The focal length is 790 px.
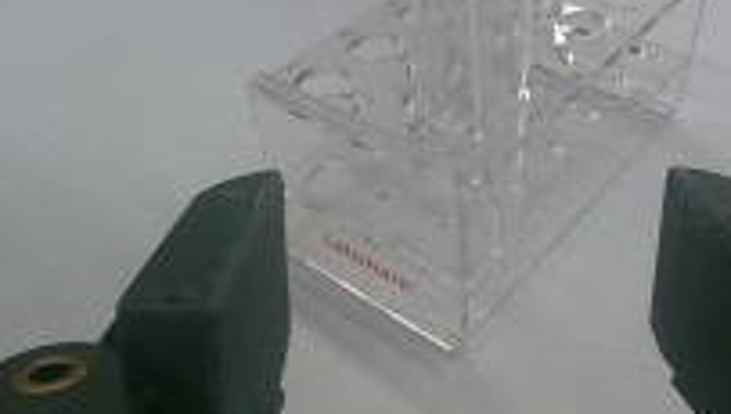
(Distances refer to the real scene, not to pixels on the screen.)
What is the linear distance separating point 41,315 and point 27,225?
4.9 centimetres

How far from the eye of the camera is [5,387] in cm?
7.0

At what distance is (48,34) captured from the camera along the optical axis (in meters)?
0.41

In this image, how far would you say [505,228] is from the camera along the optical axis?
0.24 m

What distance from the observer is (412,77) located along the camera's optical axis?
237mm

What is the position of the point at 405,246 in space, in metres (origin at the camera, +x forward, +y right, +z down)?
(0.230, 0.012, 0.012)

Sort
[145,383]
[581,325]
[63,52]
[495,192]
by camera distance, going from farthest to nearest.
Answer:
[63,52] > [581,325] > [495,192] > [145,383]

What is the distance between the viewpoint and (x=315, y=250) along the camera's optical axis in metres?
0.27

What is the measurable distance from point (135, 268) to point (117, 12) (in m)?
0.19

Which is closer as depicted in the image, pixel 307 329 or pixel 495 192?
pixel 495 192

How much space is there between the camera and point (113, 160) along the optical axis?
332mm

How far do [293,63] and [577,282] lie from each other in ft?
0.39

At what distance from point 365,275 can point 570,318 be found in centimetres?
6.9

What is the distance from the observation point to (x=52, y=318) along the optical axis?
0.889ft

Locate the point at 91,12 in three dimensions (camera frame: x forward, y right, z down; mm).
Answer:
(424, -142, -101)

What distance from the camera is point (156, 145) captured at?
33.7 cm

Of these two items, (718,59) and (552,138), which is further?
(718,59)

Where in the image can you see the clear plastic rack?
(473, 149)
